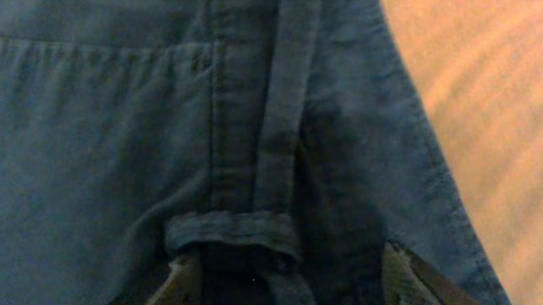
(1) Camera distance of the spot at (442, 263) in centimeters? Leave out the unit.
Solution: 9.4
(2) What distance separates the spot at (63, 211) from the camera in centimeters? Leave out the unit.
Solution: 10.5
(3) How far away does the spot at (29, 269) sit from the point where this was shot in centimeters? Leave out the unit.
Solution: 10.2
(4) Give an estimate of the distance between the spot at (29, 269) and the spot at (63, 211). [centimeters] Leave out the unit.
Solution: 1.9
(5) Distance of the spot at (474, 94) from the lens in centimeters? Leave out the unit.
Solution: 10.9
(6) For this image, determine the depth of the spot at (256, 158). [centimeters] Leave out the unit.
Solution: 10.6
